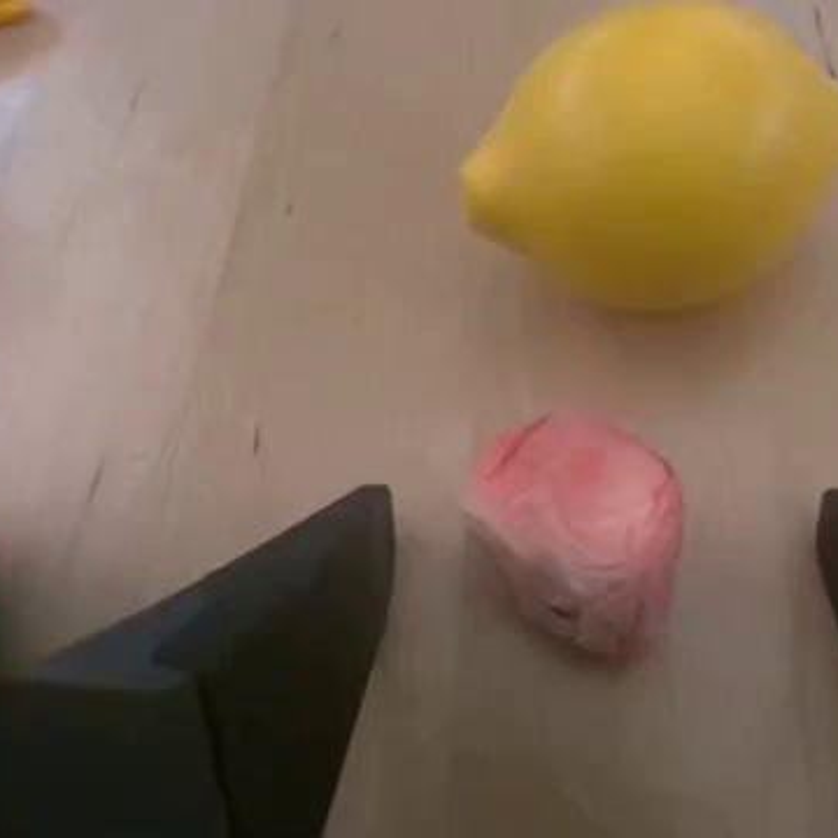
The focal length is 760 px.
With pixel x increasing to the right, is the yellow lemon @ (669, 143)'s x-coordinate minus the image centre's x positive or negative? Positive.
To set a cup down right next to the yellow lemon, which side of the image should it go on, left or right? Right.
